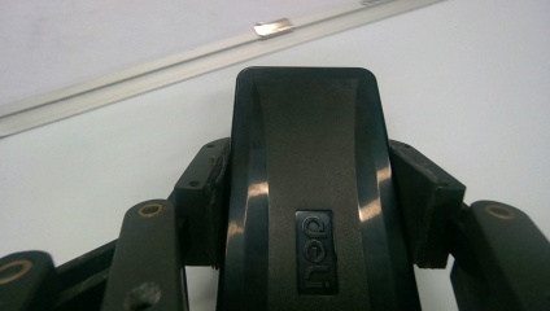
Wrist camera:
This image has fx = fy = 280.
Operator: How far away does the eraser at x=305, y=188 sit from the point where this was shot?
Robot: The camera is 76 mm from the eraser at x=305, y=188.
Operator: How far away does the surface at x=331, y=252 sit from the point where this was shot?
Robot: The camera is 68 mm from the surface at x=331, y=252.
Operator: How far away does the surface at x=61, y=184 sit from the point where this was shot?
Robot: The camera is 115 mm from the surface at x=61, y=184.
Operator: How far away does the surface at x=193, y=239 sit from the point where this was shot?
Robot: The camera is 69 mm from the surface at x=193, y=239.
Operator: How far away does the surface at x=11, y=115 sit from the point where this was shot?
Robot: The camera is 124 mm from the surface at x=11, y=115.
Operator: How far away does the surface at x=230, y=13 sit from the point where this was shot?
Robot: The camera is 175 mm from the surface at x=230, y=13.
